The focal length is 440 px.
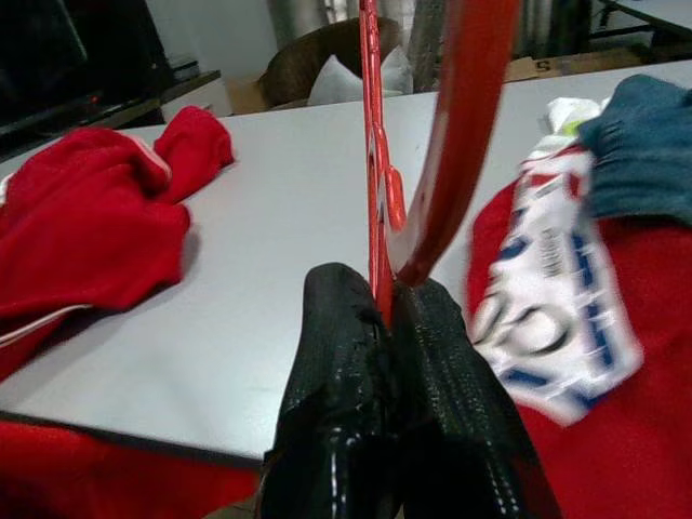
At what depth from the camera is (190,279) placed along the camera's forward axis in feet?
1.32

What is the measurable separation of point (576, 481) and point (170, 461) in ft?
0.71

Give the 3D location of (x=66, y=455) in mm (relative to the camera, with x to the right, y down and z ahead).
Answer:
(-165, 121, 265)

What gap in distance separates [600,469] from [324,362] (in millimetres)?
170

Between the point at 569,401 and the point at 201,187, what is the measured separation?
0.50 m

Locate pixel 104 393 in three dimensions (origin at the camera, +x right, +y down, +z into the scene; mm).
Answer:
(-160, 94, 297)

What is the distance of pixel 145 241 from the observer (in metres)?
0.39

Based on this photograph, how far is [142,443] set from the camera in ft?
0.86

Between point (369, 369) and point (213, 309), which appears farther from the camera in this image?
point (213, 309)

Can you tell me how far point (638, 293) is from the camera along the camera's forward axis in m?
0.23

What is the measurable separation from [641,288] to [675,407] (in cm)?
6.5

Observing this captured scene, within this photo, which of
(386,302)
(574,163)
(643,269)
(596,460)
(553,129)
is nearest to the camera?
(386,302)

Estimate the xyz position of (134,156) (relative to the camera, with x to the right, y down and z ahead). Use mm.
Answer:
(-228, -107, 483)

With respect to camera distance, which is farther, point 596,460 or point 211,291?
point 211,291

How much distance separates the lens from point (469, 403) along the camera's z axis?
2.31 inches

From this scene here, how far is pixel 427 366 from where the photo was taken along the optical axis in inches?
2.45

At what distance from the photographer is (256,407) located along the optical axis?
26.3 centimetres

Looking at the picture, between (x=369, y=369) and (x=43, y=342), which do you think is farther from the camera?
(x=43, y=342)

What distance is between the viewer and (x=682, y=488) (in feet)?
0.55

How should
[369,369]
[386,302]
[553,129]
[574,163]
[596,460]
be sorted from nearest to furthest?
[369,369] → [386,302] → [596,460] → [574,163] → [553,129]

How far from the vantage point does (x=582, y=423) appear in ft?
0.62

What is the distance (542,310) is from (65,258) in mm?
354

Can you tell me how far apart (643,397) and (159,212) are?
1.283 feet
